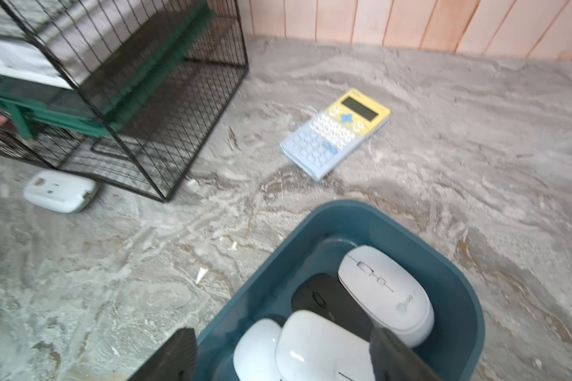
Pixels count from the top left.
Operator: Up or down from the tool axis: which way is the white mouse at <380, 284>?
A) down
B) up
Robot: A
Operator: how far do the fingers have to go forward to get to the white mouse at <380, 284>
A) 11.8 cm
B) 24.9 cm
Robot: A
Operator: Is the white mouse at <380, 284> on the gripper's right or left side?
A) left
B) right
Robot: B
